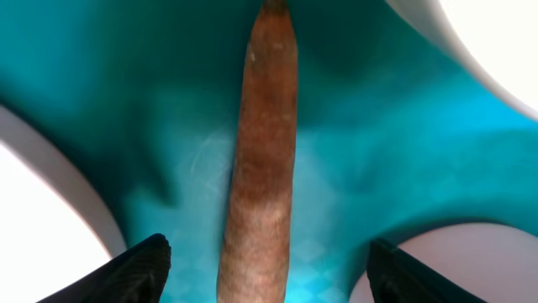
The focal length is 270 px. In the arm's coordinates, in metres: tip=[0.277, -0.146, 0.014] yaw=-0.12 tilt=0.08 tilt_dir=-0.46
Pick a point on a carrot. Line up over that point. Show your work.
Carrot: at (255, 255)
Going straight down, the gripper lands at: (267, 249)
Gap right in the picture ≈ -0.004 m
Gap up in the picture ≈ 0.002 m
Picture right, in the arm's axes = (cos(yaw), sin(yaw)) = (cos(-0.12), sin(-0.12)) = (0.993, -0.120)
Picture up, in the arm's axes = (-sin(yaw), cos(yaw)) = (0.120, 0.993)
Move = gap right × picture right + gap up × picture up = -0.004 × (0.993, -0.120) + 0.002 × (0.120, 0.993) = (-0.004, 0.002) m
Target = tip + move = (0.277, -0.146) + (-0.004, 0.002) = (0.273, -0.144) m
Length of the move = √((-0.004)² + 0.002²) = 0.004 m
Already lined up (within 0.02 m)? 0.004 < 0.02, so yes
